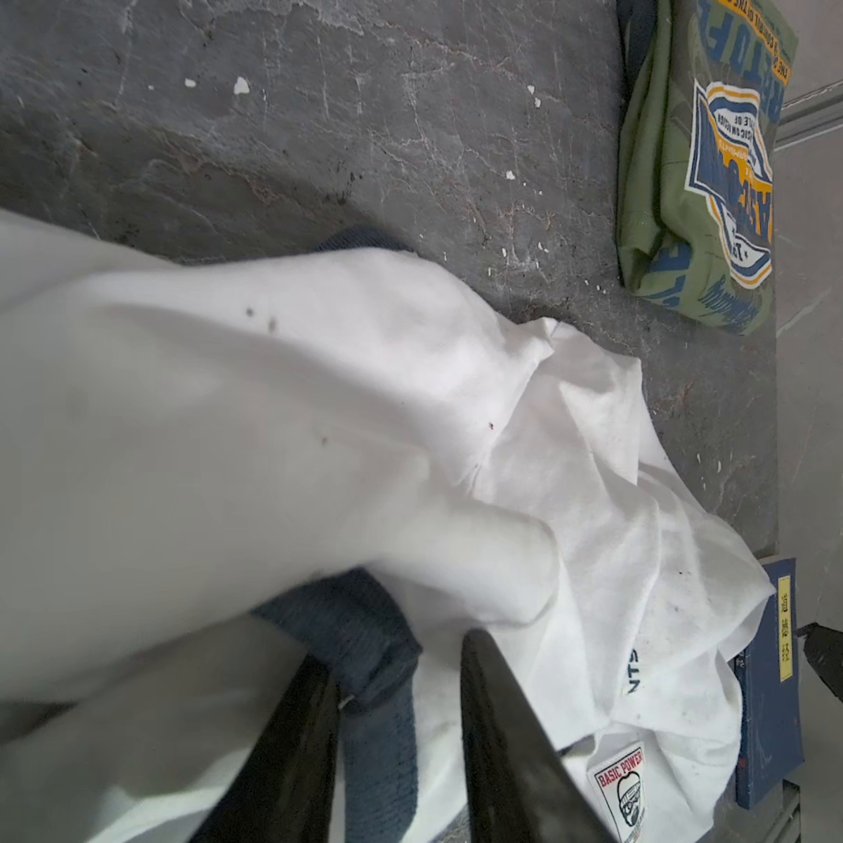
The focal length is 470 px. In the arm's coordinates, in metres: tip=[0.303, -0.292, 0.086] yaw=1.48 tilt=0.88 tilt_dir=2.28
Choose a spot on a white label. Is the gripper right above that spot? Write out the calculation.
White label: at (621, 777)
Going straight down, the gripper lands at: (400, 677)
Gap right in the picture ≈ 0.195 m
Gap up in the picture ≈ -0.111 m
Picture right, in the arm's axes = (cos(yaw), sin(yaw)) = (cos(1.48), sin(1.48)) = (0.091, 0.996)
Picture up, in the arm's axes = (-sin(yaw), cos(yaw)) = (-0.996, 0.091)
Move = gap right × picture right + gap up × picture up = 0.195 × (0.091, 0.996) + (-0.111) × (-0.996, 0.091) = (0.128, 0.184) m
New position = tip + move = (0.303, -0.292) + (0.128, 0.184) = (0.431, -0.108) m
Length of the move = √(0.128² + 0.184²) = 0.224 m
Lined up (within 0.02 m)? 0.224 ≥ 0.02, so no
